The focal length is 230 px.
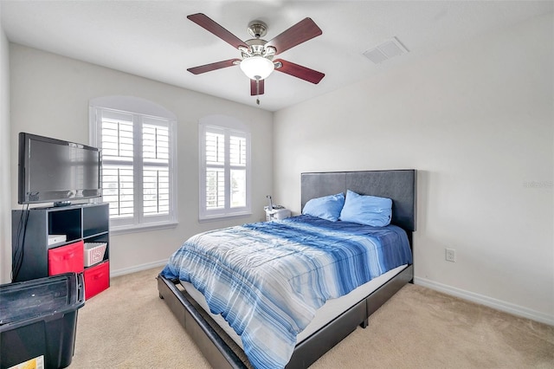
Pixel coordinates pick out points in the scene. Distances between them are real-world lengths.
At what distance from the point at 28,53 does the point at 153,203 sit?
6.89 ft

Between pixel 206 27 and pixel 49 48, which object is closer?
pixel 206 27

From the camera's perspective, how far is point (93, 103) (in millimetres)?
2863

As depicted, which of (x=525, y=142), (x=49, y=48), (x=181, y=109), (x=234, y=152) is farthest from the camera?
(x=234, y=152)

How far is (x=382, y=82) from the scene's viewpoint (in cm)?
310

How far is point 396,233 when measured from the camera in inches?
101

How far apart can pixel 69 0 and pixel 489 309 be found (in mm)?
4644

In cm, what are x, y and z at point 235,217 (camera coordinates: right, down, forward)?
(-77, 61, 425)

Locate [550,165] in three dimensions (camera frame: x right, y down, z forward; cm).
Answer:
(238, -16, 200)

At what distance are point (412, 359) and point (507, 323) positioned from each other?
1.14 meters

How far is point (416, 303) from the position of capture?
2.34 metres

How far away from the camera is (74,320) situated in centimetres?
150

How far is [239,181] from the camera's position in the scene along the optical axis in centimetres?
435

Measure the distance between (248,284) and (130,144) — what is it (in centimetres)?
274

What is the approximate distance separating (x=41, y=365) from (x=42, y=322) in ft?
0.85

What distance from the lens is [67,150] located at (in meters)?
2.32

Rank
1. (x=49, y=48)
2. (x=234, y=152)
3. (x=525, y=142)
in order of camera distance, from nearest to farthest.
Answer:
(x=525, y=142), (x=49, y=48), (x=234, y=152)

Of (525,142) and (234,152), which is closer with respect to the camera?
(525,142)

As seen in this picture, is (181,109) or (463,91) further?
(181,109)

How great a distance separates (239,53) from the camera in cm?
264

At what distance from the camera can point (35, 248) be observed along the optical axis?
2.07m

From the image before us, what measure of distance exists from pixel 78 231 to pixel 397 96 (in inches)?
159

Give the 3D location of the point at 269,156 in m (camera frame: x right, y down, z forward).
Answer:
(-0.15, -0.59, 4.84)
